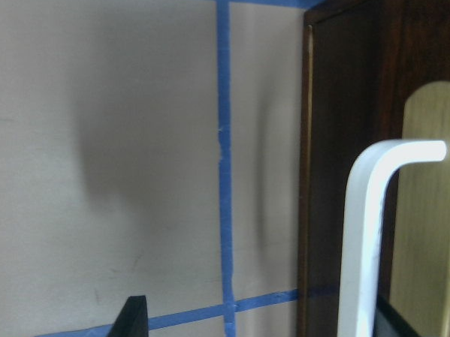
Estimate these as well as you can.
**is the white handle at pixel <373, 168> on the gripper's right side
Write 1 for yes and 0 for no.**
1

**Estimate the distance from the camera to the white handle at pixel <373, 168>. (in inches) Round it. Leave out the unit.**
5

